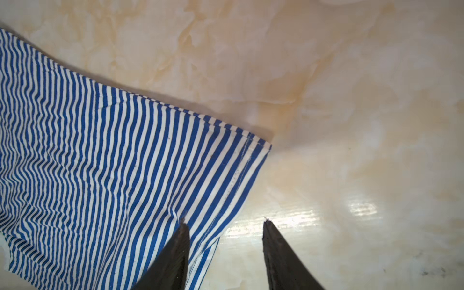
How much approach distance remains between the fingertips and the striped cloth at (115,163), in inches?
4 in
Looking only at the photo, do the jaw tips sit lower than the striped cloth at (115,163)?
yes
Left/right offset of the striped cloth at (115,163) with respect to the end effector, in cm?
left by 13 cm
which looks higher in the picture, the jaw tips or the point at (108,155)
the point at (108,155)
